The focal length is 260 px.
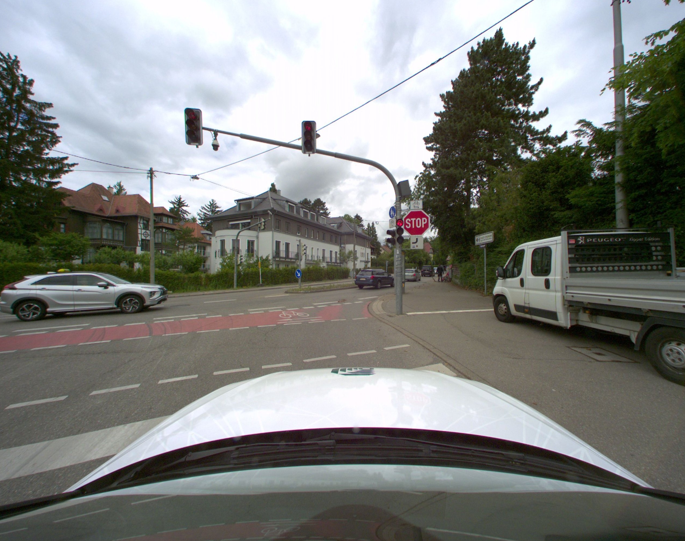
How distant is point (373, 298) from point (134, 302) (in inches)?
402

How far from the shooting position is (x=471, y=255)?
61.5ft

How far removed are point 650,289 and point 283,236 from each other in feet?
122

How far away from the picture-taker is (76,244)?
86.5 ft

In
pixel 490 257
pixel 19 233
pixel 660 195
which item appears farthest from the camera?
pixel 19 233

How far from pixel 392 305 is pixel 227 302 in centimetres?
820

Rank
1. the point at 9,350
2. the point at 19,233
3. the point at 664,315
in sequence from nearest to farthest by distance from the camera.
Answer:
the point at 664,315, the point at 9,350, the point at 19,233

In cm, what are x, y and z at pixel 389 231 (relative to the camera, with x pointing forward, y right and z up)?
(906, 164, 133)

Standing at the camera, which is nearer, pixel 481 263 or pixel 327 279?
pixel 481 263

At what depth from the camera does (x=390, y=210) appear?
9.36m

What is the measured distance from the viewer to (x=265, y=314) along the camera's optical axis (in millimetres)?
9227

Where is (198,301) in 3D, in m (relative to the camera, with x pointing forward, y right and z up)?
(13.89, -7.51, -1.62)

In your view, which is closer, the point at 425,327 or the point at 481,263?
the point at 425,327

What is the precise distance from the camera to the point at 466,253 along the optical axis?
18.2 metres

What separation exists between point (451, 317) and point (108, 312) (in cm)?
1218

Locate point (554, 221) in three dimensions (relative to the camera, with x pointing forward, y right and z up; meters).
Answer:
(8.99, 7.45, 1.71)

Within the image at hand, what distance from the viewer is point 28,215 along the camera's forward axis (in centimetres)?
2791

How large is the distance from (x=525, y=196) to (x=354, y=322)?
795 cm

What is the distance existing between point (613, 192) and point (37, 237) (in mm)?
40080

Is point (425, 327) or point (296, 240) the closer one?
point (425, 327)

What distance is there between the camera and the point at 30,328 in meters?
7.85

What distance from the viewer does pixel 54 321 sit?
9007 millimetres

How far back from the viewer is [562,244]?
16.3ft
